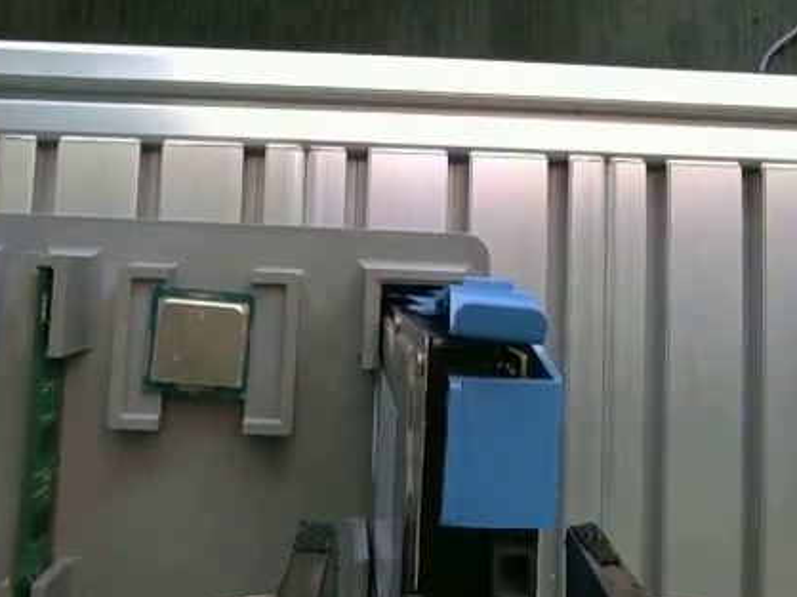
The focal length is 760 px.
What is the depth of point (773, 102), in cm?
30.2
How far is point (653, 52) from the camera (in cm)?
114.5
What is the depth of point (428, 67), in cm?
29.6
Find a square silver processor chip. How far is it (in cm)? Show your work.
Position in the image: (201, 342)
Opposite edges: (155, 338), (246, 348)
Apparent span = √((246 − 155)² + (348 − 338)²) = 92 px
Physical span ≈ 3.2 cm
Distance = focal length × physical span / apparent span = 760 × 3.2 / 92 = 26.4 cm
